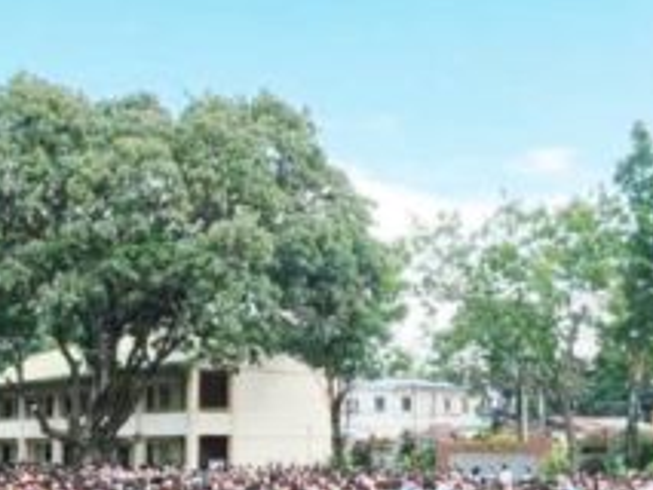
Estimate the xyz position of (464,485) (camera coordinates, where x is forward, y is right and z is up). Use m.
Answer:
(17.96, 2.71, -4.74)

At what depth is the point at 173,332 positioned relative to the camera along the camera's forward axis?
26.5 metres

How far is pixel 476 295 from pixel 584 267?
12.2 ft

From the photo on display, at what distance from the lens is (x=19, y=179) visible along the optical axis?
23995mm

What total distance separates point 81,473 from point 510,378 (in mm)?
18450

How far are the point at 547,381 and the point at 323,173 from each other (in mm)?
11004

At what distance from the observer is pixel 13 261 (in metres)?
23.5

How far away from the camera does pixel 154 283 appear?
2450 centimetres

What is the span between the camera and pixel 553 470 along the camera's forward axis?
94.6 ft

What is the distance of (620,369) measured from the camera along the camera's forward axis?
102 ft

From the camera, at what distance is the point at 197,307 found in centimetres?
2514

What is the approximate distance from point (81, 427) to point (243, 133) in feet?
33.8

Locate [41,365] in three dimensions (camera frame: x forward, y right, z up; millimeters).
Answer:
(41131, -12489, -5429)

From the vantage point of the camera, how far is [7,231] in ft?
80.2

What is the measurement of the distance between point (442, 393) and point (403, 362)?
17.0 meters

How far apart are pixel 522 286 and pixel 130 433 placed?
1783 centimetres

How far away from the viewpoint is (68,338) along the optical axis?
26690mm

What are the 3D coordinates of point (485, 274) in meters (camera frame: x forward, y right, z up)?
(31.52, 5.39, -1.07)
